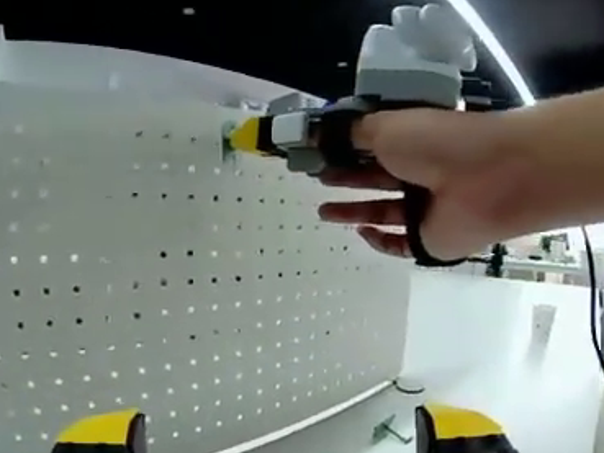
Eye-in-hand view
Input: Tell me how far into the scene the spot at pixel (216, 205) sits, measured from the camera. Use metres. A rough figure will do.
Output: about 0.31 metres
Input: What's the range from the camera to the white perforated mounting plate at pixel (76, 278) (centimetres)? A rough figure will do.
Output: about 23 centimetres
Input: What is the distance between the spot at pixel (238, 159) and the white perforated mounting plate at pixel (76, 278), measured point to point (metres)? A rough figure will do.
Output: about 0.18 metres
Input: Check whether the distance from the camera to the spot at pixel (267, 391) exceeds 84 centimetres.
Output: nope
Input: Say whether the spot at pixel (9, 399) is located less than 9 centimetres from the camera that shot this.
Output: nope
